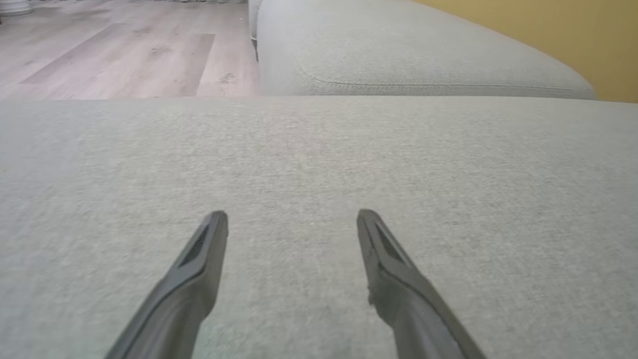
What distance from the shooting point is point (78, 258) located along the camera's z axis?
5.18 inches

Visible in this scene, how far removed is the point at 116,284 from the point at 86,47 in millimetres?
2047

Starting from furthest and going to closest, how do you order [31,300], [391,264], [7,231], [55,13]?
[55,13] > [7,231] > [31,300] > [391,264]

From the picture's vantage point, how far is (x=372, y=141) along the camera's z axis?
0.234m

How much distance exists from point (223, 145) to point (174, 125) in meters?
0.055

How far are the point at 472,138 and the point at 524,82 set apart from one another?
1.300ft

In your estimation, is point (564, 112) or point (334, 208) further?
point (564, 112)

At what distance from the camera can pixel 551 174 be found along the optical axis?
0.708 ft

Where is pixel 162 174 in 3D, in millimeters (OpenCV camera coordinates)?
(-92, -3, 185)

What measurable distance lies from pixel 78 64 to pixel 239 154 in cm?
167.9

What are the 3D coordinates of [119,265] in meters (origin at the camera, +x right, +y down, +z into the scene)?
(-0.085, 0.037, 0.131)

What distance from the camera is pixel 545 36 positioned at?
77.5 cm

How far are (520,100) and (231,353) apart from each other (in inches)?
14.73

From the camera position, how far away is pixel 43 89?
1.174 metres

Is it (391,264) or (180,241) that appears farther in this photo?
(180,241)

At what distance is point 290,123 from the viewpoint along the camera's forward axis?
0.257 m

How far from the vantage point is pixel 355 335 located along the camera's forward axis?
117mm

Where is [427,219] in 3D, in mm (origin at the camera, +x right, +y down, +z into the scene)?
(54, 20, 170)

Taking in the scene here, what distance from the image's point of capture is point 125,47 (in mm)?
1700

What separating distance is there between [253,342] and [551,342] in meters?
0.110

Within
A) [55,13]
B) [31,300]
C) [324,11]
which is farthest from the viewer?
[55,13]

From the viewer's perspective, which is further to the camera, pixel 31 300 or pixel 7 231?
pixel 7 231

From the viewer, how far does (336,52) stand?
1.820 ft
